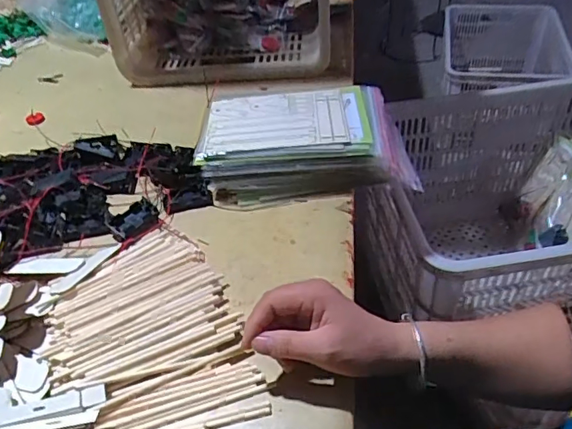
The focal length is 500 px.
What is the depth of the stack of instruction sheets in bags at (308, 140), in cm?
67.2
